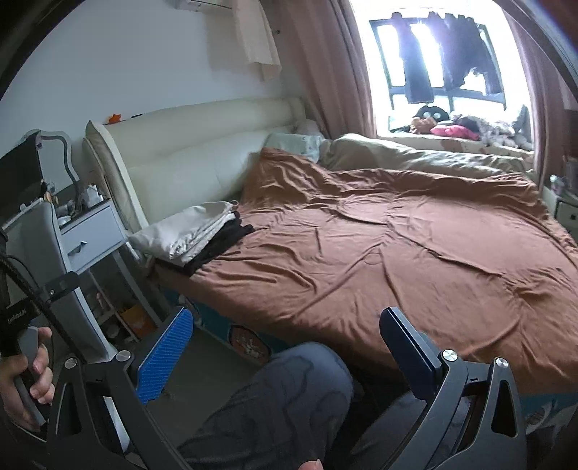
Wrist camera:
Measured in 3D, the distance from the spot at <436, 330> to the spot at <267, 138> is 1.454 m.
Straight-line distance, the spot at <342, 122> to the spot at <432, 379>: 1.757 m.
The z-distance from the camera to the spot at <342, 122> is 1.482 m.
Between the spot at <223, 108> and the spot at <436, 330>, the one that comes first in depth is the spot at <436, 330>.
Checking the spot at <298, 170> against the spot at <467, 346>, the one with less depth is the spot at <467, 346>.
